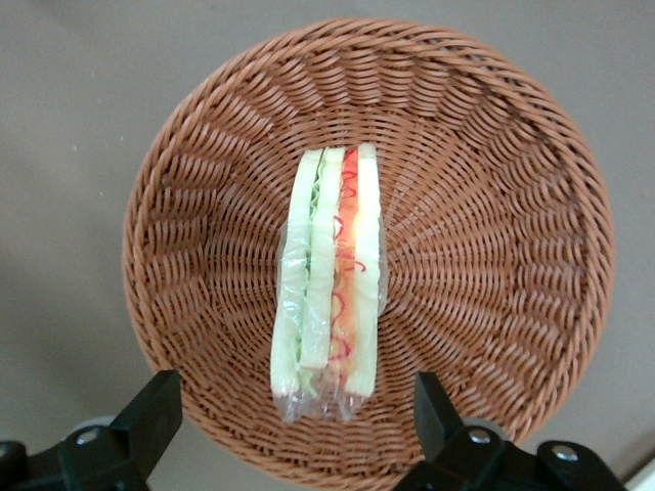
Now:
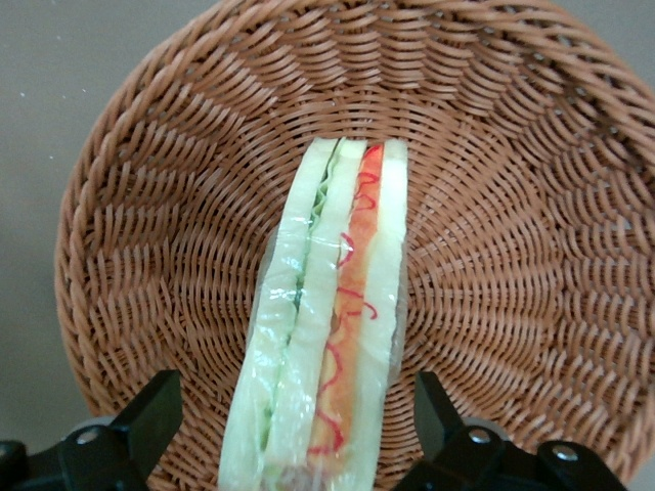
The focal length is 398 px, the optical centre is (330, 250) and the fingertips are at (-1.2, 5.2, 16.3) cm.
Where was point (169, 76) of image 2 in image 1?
[194, 120]
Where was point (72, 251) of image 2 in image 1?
[135, 258]
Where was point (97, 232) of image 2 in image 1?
[151, 243]
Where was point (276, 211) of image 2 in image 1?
[283, 210]
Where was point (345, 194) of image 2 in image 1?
[333, 188]
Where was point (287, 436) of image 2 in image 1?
[313, 347]
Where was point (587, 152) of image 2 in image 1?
[510, 134]
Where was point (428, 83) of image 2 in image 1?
[385, 97]
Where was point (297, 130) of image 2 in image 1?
[291, 146]
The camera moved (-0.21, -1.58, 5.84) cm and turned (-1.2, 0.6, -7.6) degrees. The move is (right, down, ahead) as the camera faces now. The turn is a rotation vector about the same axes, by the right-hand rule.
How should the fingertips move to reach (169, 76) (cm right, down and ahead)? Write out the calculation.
Match in image 1: (194, 120)
Lens distortion: small
With the camera's turn undone = (194, 120) rotated by (1.2, -0.6, 7.6) degrees = (207, 93)
Disparity in x = 207 - 169 = 38 px
Pixels from centre = 207 - 330 = -123 px
Depth = (focal length × move right - pixels from centre × move ahead) / disparity = (398 × (-0.21) - (-123) × 5.84) / 38 = (-83.58 - (-718.32)) / 38 = 634.74 / 38 = 16.7 cm
Right of the camera = (x - centre x) × depth / focal length = (169 - 330) × 16.7 / 398 = -6.8 cm
Down from the camera = (y - centre y) × depth / focal length = (76 - 250) × 16.7 / 398 = -7.3 cm
From the fingertips = (right, down, depth) - fingertips = (-6.8, -7.3, 16.7) - (-1.2, 5.2, 16.3) = (-5.6, -12.5, 0.4) cm
Would closing now pinch that exact spot? no
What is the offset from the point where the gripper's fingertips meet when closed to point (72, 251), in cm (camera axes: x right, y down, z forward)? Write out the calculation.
Match in image 1: (135, 258)
Lens distortion: small
With the camera's turn undone = (135, 258) rotated by (1.2, -0.6, 7.6) degrees = (131, 223)
Disparity in x = 131 - 72 = 59 px
Pixels from centre = 131 - 330 = -199 px
Depth = (focal length × move right - pixels from centre × move ahead) / disparity = (398 × (-0.21) - (-199) × 5.84) / 59 = (-83.58 - (-1162.16)) / 59 = 1078.58 / 59 = 18.3 cm
Right of the camera = (x - centre x) × depth / focal length = (72 - 330) × 18.3 / 398 = -11.9 cm
Down from the camera = (y - centre y) × depth / focal length = (251 - 250) × 18.3 / 398 = 0.0 cm
From the fingertips = (right, down, depth) - fingertips = (-11.9, 0.0, 18.3) - (-1.2, 5.2, 16.3) = (-10.7, -5.2, 2.0) cm
Would closing now pinch that exact spot? no
